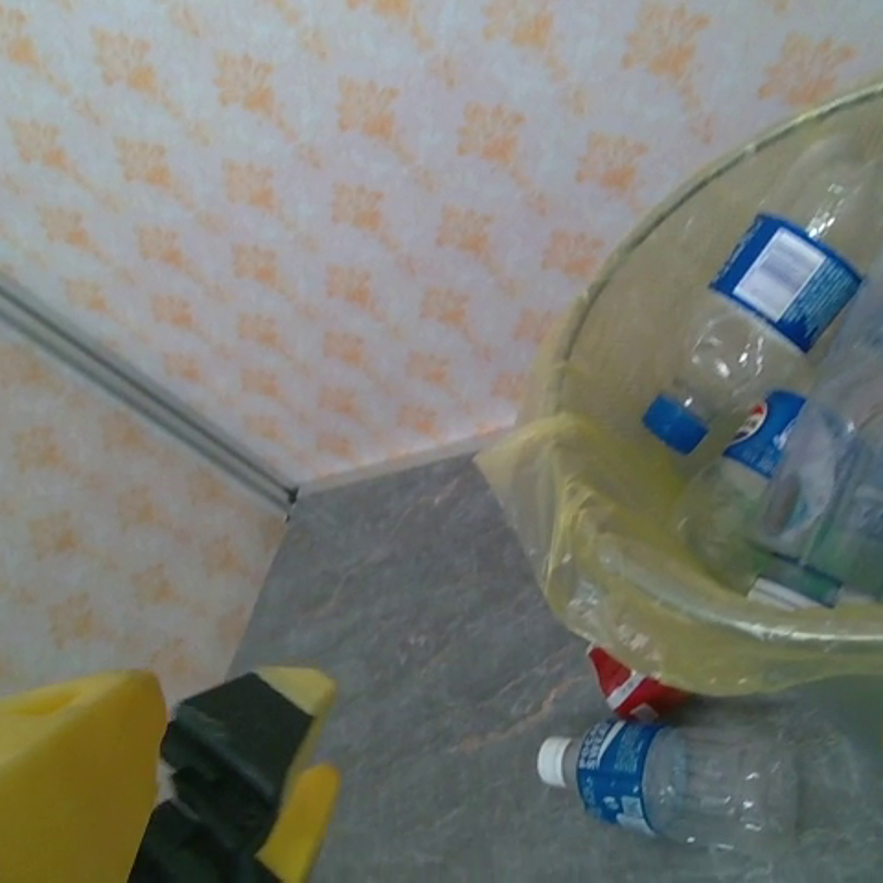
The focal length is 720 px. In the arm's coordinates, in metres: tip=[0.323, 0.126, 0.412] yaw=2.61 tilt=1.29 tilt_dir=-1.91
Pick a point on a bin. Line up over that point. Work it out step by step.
Bin: pixel (565, 482)
Going straight down, the gripper lands: below the image
Gap right in the image ~ -0.053 m
Gap up in the image ~ 0.141 m
Image right, in the arm's axes = (cos(yaw), sin(yaw)) = (cos(2.61), sin(2.61)) = (-0.862, 0.507)
Image up, in the arm's axes = (-sin(yaw), cos(yaw)) = (-0.507, -0.862)
Move = gap right * image right + gap up * image up = -0.053 * (-0.862, 0.507) + 0.141 * (-0.507, -0.862) = (-0.026, -0.148) m
New position = tip + move = (0.323, 0.126) + (-0.026, -0.148) = (0.297, -0.022) m
Length of the move = sqrt((-0.026)**2 + (-0.148)**2) = 0.150 m
Lined up before moving (within 0.02 m)? 0.150 >= 0.02, so no
